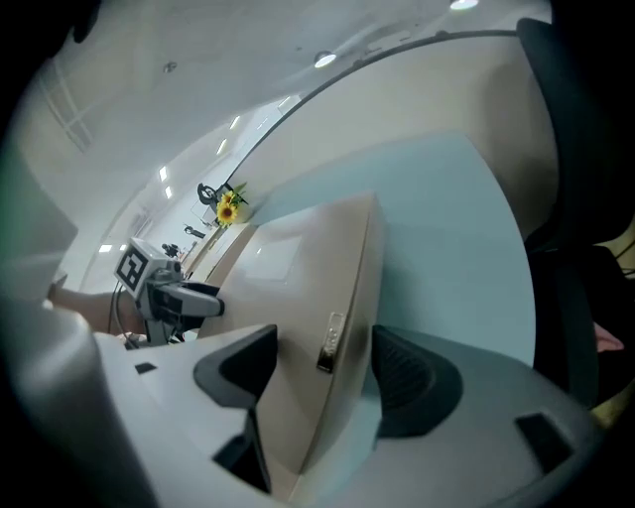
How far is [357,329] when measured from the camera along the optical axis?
88 mm

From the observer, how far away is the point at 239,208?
627mm

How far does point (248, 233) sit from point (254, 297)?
0.950 feet

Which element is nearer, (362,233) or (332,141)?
(362,233)

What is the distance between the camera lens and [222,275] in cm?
32.5

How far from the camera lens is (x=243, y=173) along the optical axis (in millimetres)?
822

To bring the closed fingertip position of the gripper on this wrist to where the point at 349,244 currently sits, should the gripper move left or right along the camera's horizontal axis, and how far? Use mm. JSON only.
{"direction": "right", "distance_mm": 26}

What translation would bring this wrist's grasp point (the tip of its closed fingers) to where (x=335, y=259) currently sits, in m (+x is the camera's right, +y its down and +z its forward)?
(0.016, -0.046, 0.004)

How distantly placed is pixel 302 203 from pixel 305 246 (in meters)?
0.321

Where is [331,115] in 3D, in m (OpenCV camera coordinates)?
(0.024, -0.448, 0.396)

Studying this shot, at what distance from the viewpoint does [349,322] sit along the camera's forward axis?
0.273 ft

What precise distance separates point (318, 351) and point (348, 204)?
121 millimetres

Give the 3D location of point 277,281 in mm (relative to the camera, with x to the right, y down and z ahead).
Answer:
(-41, 27, 125)

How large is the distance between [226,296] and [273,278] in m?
0.080

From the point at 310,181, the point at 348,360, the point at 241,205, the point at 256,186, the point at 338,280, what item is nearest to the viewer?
the point at 348,360

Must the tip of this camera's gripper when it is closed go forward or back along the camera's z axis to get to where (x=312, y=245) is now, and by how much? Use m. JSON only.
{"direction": "forward", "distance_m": 0.022}

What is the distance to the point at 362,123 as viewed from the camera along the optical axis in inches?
15.16

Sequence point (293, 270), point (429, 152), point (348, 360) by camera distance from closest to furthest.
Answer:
1. point (348, 360)
2. point (293, 270)
3. point (429, 152)

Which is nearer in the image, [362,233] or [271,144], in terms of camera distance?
[362,233]

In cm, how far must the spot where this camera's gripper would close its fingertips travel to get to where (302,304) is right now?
1.7

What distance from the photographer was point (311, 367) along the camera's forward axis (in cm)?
7.6

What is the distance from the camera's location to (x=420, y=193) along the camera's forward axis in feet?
0.674

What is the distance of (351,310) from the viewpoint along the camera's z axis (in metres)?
0.087

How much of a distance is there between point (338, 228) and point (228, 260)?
0.332 m

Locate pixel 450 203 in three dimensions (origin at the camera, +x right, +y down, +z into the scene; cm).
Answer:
(17.4, -6.3, 16.4)

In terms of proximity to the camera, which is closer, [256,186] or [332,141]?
[332,141]

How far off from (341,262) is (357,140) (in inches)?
20.59
